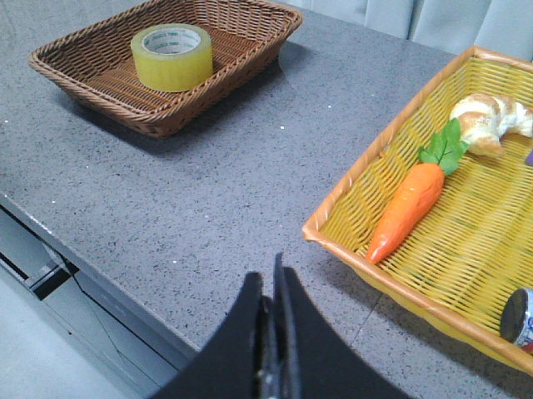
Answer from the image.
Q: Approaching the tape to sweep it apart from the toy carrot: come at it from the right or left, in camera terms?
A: right
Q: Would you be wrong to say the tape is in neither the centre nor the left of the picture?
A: yes
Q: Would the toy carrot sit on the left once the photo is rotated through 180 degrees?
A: yes
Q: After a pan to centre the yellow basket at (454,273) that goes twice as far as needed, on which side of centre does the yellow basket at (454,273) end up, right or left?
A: left
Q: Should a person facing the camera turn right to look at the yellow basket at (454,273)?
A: no
